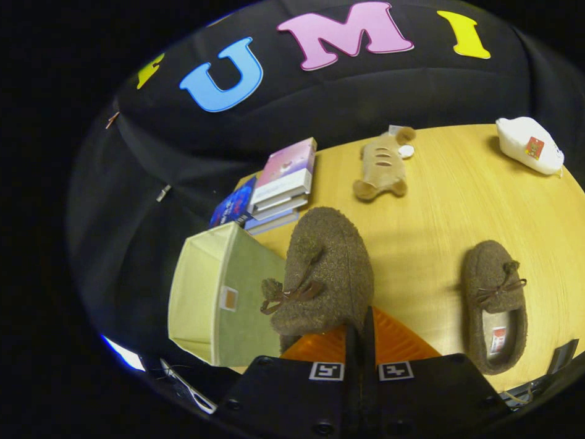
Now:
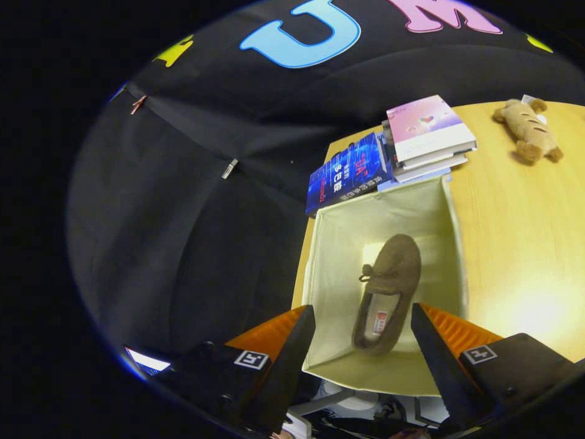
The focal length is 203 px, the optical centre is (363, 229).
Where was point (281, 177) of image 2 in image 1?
[204, 204]
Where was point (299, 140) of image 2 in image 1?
[220, 172]
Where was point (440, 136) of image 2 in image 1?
[285, 181]
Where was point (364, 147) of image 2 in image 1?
[245, 188]
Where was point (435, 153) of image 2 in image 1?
[276, 197]
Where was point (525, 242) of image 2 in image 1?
hidden
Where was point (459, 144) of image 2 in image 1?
[292, 189]
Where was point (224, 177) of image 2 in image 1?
[158, 200]
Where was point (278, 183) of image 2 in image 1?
[201, 209]
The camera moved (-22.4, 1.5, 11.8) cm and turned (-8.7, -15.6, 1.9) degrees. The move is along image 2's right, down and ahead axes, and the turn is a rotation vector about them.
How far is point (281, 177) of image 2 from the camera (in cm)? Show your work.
Same point in image 1: (204, 204)
Lens distortion: too large to triangulate
Depth by eye ≈ 91.0 cm
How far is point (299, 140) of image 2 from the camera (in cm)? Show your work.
Same point in image 1: (220, 172)
Lens distortion: too large to triangulate
Depth by eye ≈ 76.4 cm
